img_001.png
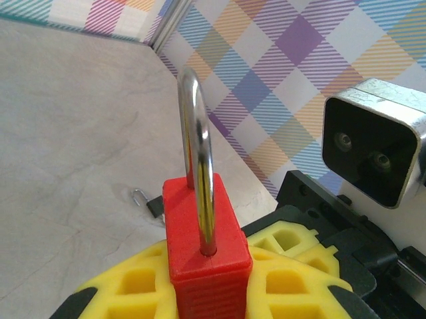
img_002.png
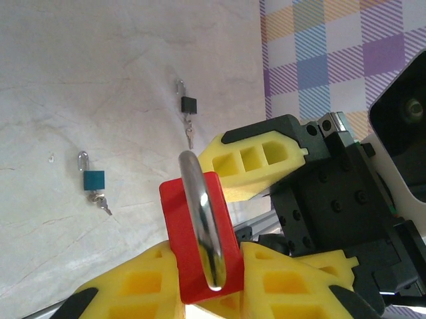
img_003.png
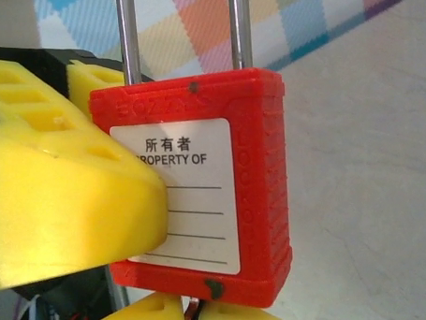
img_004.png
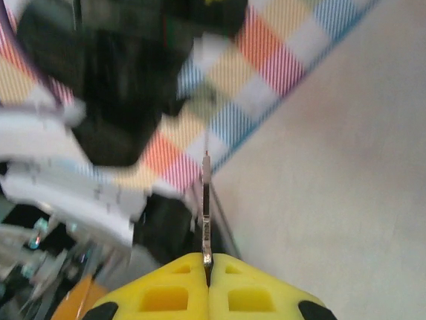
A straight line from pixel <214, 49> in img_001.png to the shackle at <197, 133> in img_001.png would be 78.6 centimeters long.
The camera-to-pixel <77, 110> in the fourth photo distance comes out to 26.9 centimeters.
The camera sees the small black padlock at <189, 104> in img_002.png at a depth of 48.0 centimeters.
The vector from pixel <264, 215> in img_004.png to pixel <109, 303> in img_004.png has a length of 40.4 centimeters.
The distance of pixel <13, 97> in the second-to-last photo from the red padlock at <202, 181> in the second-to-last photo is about 4.7 centimeters.
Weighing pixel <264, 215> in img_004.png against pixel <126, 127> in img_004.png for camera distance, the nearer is pixel <126, 127> in img_004.png.
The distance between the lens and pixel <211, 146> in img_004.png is 73.6 centimeters.
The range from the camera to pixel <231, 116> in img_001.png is 79.6 centimeters.
